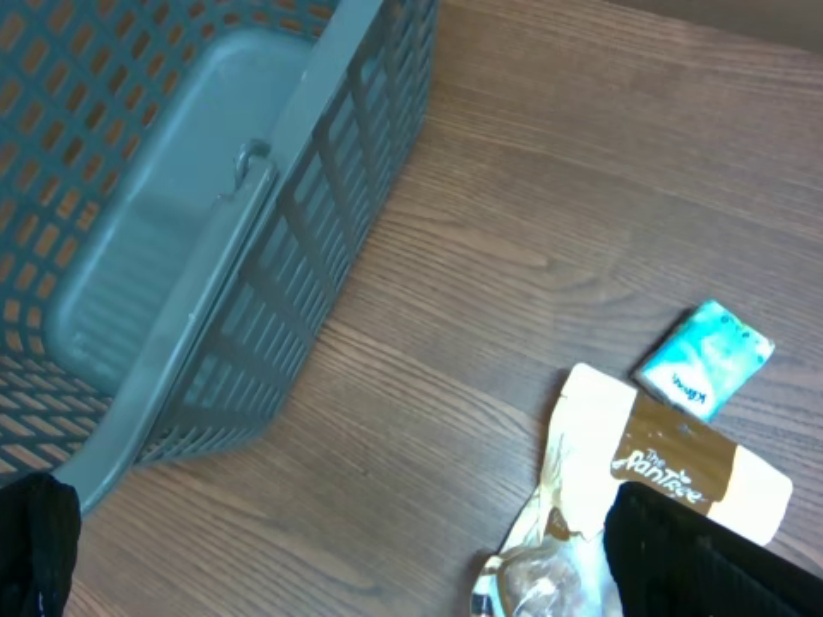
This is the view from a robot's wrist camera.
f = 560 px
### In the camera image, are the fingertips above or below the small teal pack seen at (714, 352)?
below

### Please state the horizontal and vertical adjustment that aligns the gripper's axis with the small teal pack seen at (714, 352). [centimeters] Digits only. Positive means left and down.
[-25.8, 12.0]

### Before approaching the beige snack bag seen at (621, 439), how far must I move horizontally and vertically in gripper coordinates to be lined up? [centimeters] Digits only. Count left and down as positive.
[-18.5, 16.1]

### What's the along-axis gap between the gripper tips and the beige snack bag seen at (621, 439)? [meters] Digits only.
0.215

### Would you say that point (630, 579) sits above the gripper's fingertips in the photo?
no

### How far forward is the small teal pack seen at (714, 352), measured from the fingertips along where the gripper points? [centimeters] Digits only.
25.6

